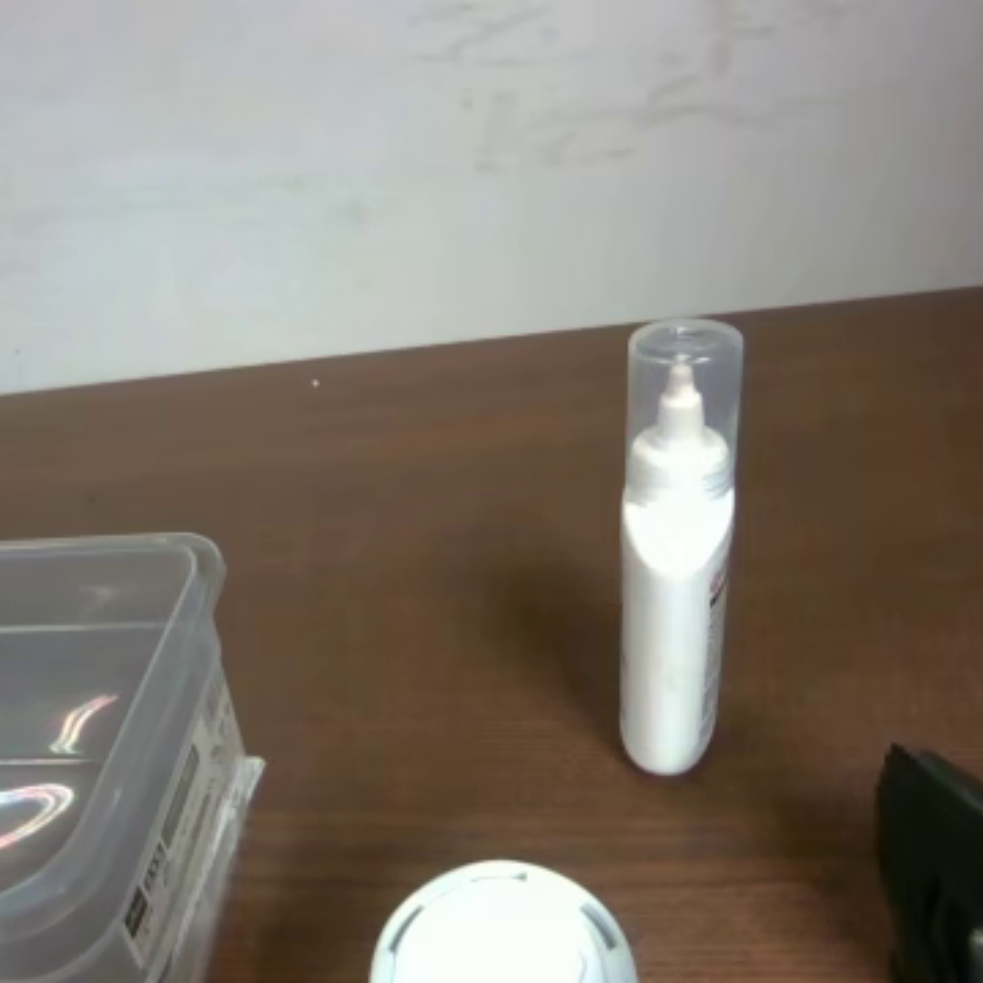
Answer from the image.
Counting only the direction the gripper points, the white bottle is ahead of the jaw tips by 6.0 inches.
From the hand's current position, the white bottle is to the right.
